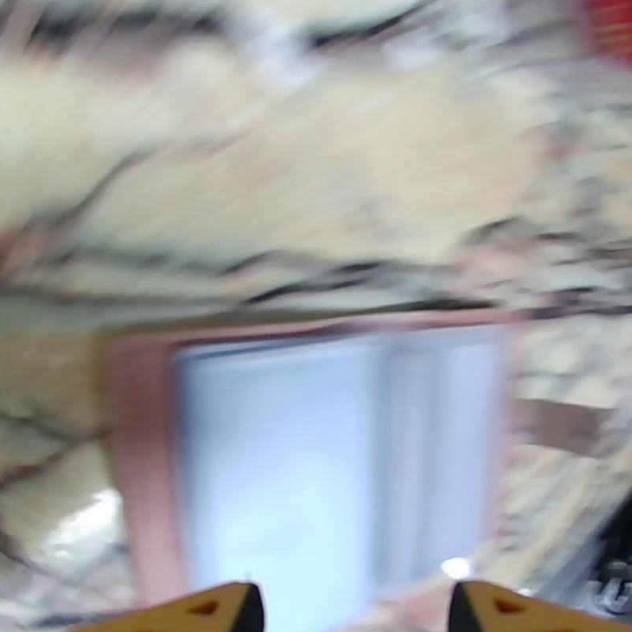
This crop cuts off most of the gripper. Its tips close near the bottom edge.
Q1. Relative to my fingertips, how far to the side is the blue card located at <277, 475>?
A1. 1.4 centimeters to the left.

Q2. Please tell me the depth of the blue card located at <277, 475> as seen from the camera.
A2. Roughly 13.9 centimeters.

